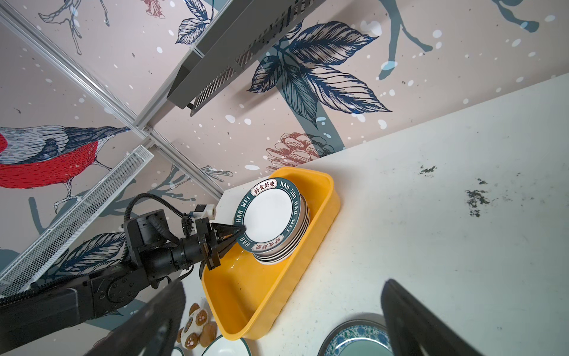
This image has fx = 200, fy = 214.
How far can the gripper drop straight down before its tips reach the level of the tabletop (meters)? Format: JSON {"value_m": 0.273}
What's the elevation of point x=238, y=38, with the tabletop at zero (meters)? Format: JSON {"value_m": 0.362}
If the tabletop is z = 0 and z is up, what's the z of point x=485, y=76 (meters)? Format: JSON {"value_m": 0.038}
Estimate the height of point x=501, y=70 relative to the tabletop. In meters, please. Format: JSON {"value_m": 0.038}
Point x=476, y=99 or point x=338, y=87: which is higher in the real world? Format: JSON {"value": "point x=338, y=87"}
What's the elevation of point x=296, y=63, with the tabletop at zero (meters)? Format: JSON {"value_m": 0.250}
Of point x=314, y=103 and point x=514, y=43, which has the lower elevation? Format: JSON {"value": "point x=514, y=43"}
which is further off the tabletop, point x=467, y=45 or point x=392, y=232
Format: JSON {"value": "point x=467, y=45"}
